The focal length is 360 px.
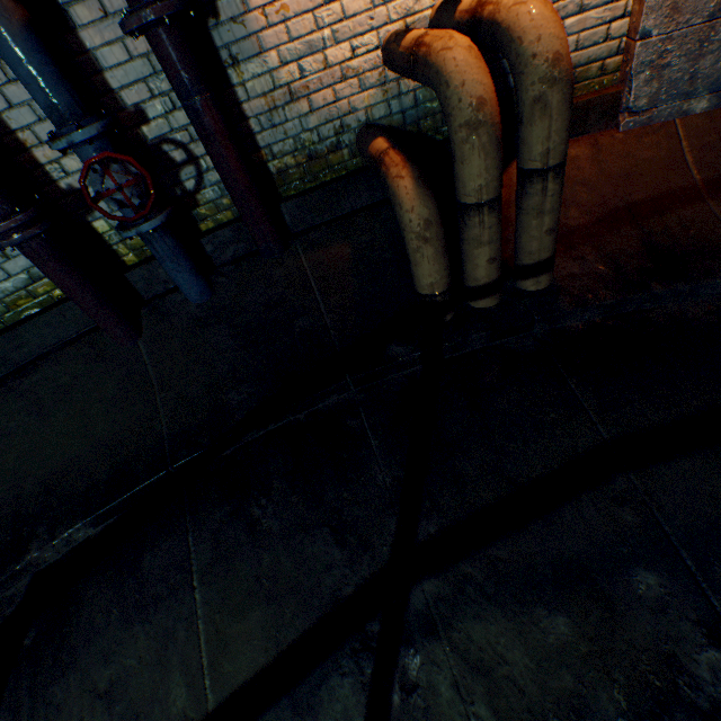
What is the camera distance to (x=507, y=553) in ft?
4.58

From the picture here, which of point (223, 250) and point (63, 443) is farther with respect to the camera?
point (223, 250)

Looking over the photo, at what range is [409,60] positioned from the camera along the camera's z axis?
182 centimetres

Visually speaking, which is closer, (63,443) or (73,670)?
(73,670)

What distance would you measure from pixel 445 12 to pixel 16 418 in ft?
12.0

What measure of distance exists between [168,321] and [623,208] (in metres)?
3.20

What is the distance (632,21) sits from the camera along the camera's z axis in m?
2.18

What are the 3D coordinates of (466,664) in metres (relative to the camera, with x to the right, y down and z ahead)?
(0.36, 1.02, 1.22)

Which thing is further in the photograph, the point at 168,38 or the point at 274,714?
the point at 168,38

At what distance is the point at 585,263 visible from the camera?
219cm

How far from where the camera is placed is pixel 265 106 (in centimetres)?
236

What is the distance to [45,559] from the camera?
1.92 metres

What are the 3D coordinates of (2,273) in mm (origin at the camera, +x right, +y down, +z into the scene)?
(-2339, -571, 2357)

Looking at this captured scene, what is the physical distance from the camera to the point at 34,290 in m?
2.48

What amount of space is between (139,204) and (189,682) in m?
2.42

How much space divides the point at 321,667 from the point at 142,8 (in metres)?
2.95

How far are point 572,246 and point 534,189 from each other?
74 cm

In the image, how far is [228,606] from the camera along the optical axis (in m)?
1.55

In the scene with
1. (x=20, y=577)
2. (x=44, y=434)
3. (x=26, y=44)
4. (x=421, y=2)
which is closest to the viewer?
(x=26, y=44)

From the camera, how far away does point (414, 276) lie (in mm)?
2031

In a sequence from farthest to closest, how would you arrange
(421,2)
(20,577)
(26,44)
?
(421,2), (20,577), (26,44)

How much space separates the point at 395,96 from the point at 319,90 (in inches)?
20.4

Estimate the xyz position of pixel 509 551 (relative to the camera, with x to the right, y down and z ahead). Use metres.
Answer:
(0.58, 0.74, 1.40)
